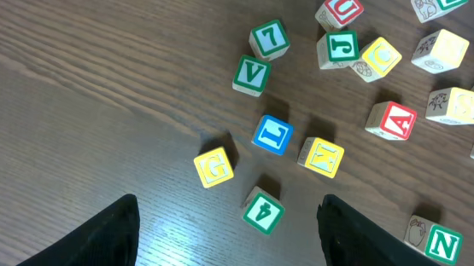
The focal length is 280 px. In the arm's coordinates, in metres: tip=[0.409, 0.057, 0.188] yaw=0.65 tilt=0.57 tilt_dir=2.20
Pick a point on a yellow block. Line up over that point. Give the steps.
Yellow block: at (213, 168)
Spot straight below the gripper: (222, 169)
Offset right in the picture ~ -0.008 m
Offset up in the picture ~ 0.001 m
Picture right, in the arm's axes = (cos(yaw), sin(yaw)) = (cos(0.65), sin(0.65)) = (0.796, 0.605)
Picture up, in the arm's axes = (-sin(yaw), cos(yaw)) = (-0.605, 0.796)
Move = offset right * picture right + offset up * picture up = -0.008 * (0.796, 0.605) + 0.001 * (-0.605, 0.796) = (-0.007, -0.004) m
Target = tip + move = (0.409, 0.057) + (-0.007, -0.004) = (0.402, 0.053) m
Length of the move = sqrt((-0.007)**2 + (-0.004)**2) = 0.008 m
Already lined up (within 0.02 m)? 0.008 < 0.02, so yes
